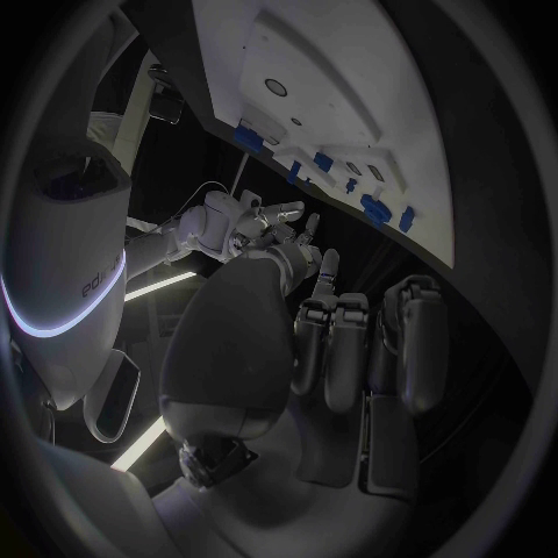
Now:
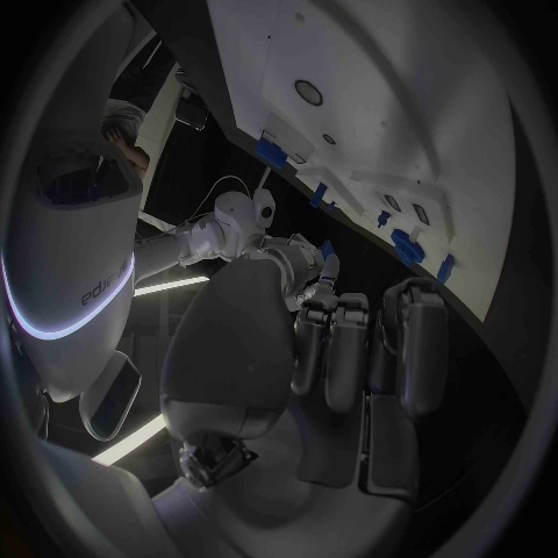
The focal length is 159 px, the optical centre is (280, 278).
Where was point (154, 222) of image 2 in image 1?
[134, 224]
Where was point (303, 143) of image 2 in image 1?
[276, 127]
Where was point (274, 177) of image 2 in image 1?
[252, 162]
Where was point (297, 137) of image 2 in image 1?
[270, 123]
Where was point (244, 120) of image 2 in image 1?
[222, 110]
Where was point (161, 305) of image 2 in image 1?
[148, 307]
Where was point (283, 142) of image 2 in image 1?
[258, 127]
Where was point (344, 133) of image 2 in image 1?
[306, 115]
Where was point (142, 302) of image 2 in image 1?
[129, 307]
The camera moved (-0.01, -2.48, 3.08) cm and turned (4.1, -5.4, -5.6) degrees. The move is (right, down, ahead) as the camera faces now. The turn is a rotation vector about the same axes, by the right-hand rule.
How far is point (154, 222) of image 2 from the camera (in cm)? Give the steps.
Same point in image 1: (134, 224)
Lens distortion: too large to triangulate
Depth by eye ≈ 124.8 cm
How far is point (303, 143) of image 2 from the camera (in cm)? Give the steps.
Same point in image 1: (276, 127)
Lens distortion: too large to triangulate
Depth by eye ≈ 17.7 cm
